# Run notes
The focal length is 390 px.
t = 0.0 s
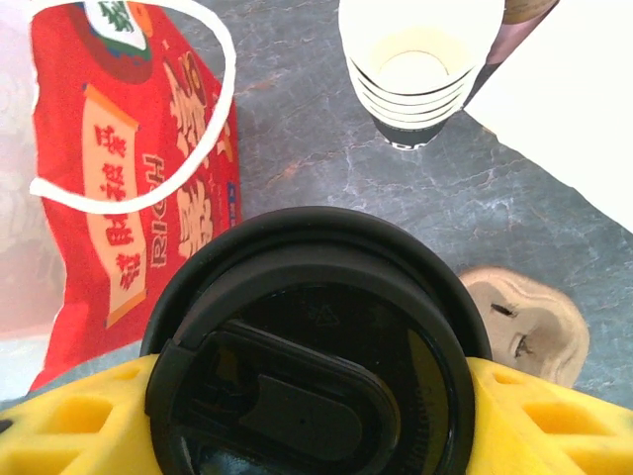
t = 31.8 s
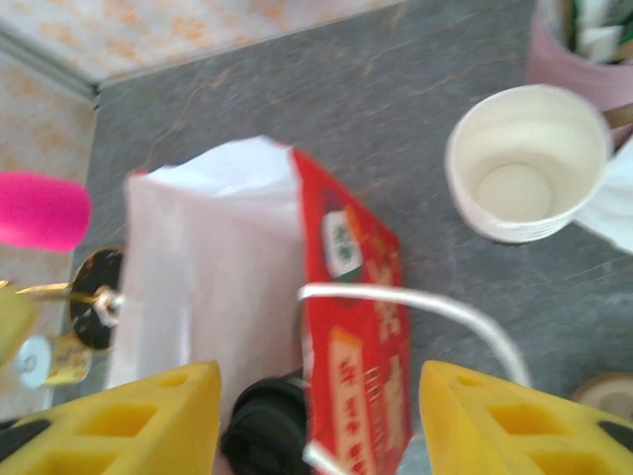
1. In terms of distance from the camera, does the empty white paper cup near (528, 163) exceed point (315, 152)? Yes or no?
No.
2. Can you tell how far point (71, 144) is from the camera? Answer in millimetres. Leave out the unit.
725
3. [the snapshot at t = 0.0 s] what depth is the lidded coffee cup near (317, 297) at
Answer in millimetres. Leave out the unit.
80
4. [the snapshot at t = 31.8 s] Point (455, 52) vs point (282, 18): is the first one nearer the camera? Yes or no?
Yes.
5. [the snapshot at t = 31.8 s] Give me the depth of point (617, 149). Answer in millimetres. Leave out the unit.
336
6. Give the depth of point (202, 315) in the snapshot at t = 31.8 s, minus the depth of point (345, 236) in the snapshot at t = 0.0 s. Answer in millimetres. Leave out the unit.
184
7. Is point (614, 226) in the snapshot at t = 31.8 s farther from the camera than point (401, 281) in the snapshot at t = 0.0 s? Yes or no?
Yes.
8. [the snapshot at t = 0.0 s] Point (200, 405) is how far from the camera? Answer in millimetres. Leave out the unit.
78
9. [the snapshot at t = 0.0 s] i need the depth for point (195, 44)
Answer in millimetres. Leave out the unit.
433
